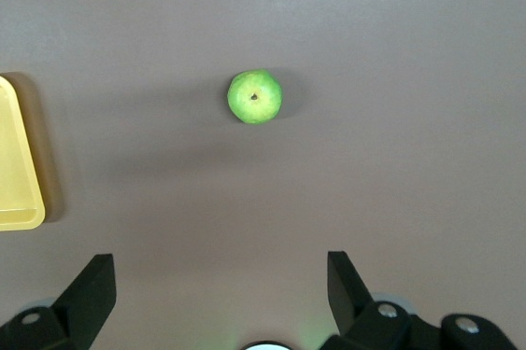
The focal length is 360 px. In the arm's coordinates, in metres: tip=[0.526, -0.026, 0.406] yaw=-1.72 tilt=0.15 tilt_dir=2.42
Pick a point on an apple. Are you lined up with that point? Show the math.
Apple: at (254, 97)
Going straight down, the gripper lands at: (254, 111)
Offset right in the picture ≈ 0.000 m
Offset up in the picture ≈ 0.019 m
Picture right, in the arm's axes = (cos(yaw), sin(yaw)) = (cos(-1.72), sin(-1.72)) = (-0.149, -0.989)
Picture up, in the arm's axes = (-sin(yaw), cos(yaw)) = (0.989, -0.149)
Move = offset right × picture right + offset up × picture up = 0.000 × (-0.149, -0.989) + 0.019 × (0.989, -0.149) = (0.019, -0.003) m
Goal = tip + move = (0.526, -0.026) + (0.019, -0.003) = (0.545, -0.029) m
Length of the move = √(0.019² + (-0.003)²) = 0.019 m
Lined up (within 0.02 m)? 0.019 < 0.02, so yes
